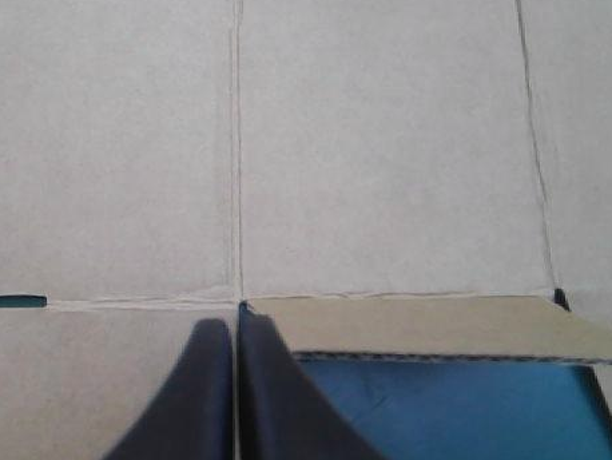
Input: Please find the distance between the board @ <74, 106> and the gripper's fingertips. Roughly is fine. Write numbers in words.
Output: fifteen centimetres
